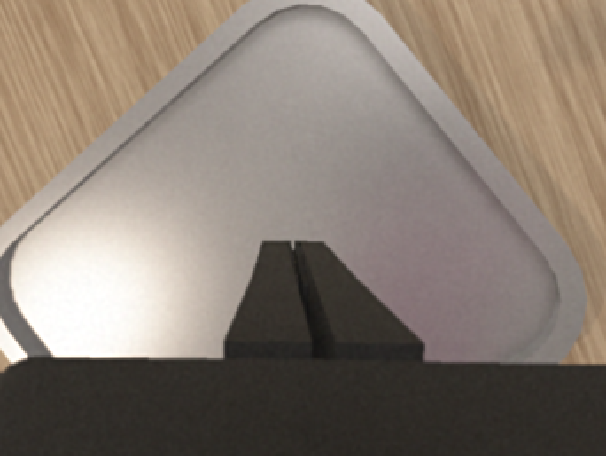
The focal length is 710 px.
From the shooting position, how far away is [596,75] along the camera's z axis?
23.0 cm

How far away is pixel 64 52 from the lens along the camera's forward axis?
0.838 ft

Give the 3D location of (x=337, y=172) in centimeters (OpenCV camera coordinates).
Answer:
(1.1, -1.9, 24.6)

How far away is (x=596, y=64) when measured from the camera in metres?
0.229

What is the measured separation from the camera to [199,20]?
0.245 meters

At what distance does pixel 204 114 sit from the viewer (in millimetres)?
249

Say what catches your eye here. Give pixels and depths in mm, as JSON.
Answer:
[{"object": "tray", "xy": [282, 164], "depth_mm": 248}]

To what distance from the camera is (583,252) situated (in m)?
0.242

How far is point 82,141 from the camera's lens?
26.2 centimetres

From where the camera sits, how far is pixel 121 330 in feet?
0.894
